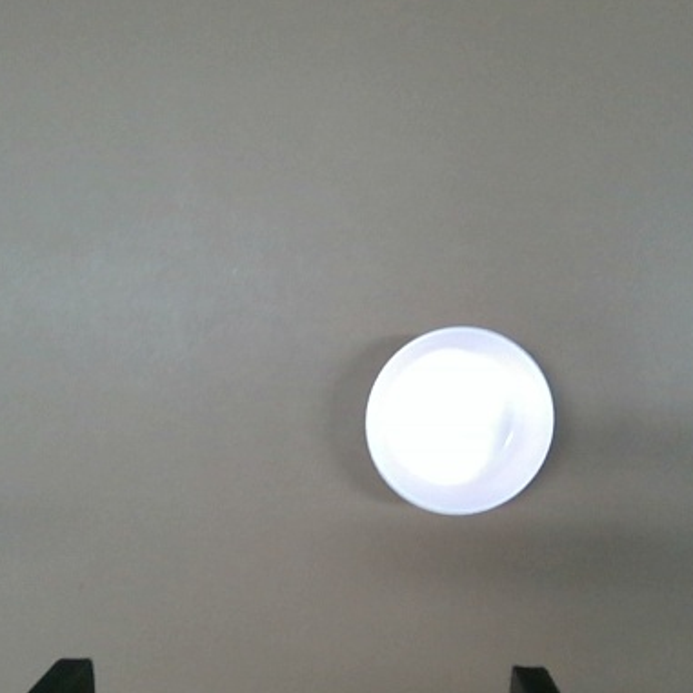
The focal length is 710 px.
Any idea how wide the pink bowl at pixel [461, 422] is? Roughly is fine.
approx. 12 centimeters
